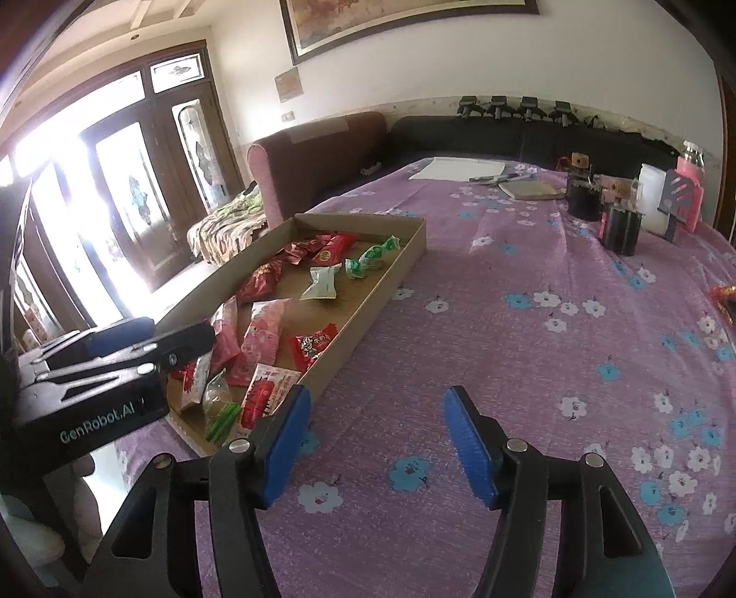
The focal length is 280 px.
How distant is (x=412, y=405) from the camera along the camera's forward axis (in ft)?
0.581

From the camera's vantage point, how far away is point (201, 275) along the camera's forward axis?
226.6 centimetres

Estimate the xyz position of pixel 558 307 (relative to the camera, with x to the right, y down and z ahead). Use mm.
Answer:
(164, -8, 217)

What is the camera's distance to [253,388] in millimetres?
188

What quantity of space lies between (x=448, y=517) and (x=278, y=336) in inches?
7.46

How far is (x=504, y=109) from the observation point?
1129 mm

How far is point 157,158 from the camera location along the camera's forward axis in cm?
191.0

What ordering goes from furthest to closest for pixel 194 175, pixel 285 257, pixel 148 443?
pixel 194 175 → pixel 285 257 → pixel 148 443

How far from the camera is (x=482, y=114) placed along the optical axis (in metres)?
1.225

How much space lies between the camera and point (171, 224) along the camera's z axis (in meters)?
2.327

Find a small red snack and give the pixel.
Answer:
(725, 295)

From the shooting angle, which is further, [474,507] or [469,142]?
[469,142]

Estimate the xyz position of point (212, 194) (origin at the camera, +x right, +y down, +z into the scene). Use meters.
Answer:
(-1.865, -1.404, 2.649)

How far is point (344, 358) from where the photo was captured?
8.20 inches

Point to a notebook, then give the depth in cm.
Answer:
(529, 190), 42.9 cm

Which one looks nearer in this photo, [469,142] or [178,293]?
[469,142]

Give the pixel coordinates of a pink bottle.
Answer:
(695, 201)

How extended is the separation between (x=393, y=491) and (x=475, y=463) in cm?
8.3

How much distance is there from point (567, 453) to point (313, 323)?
8.84 inches

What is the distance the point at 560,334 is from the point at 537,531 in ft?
0.640
